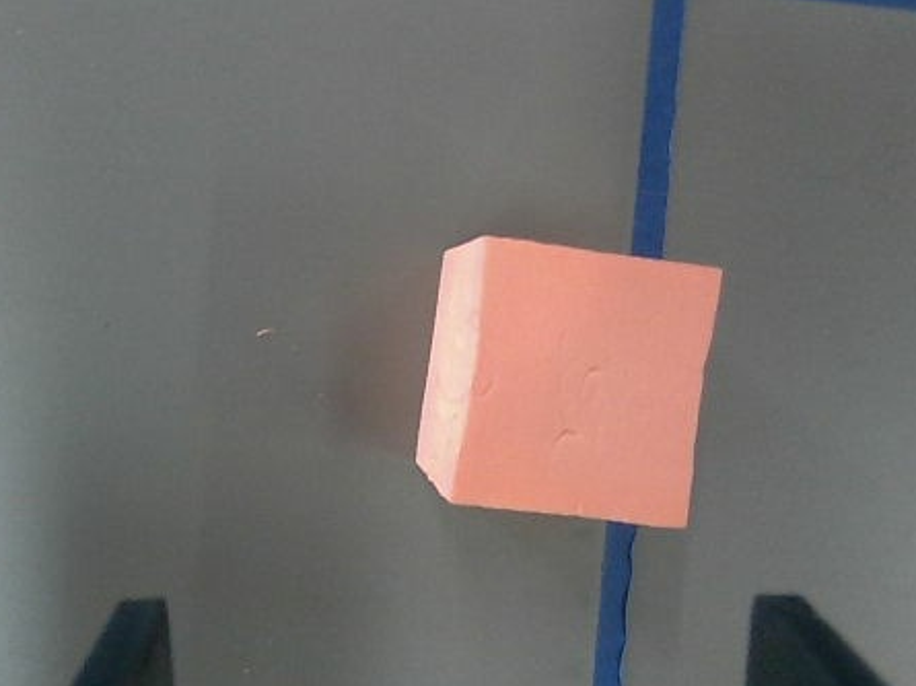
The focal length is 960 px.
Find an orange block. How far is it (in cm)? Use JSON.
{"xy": [569, 353], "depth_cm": 22.4}
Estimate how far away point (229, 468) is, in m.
0.280
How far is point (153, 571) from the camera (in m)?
0.280
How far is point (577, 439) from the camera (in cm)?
22.5
